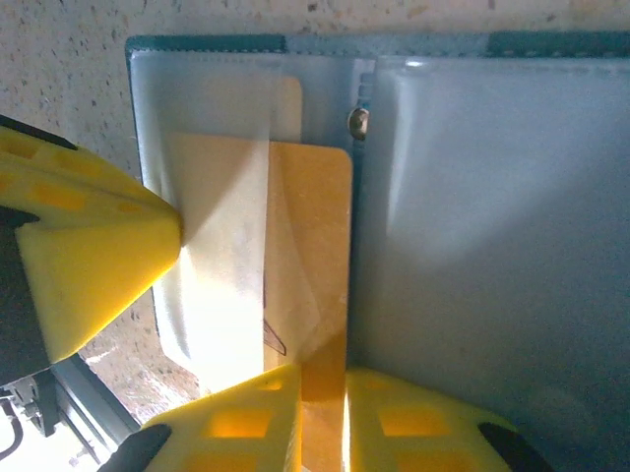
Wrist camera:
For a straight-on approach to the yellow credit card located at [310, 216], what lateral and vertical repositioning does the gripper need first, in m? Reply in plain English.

Needs 0.003 m left and 0.041 m up to point at the yellow credit card located at [310, 216].

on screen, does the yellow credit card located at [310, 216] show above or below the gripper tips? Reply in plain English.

In the image, the yellow credit card located at [310, 216] is above the gripper tips.

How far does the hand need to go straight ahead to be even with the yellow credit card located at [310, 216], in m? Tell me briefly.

Approx. 0.006 m.

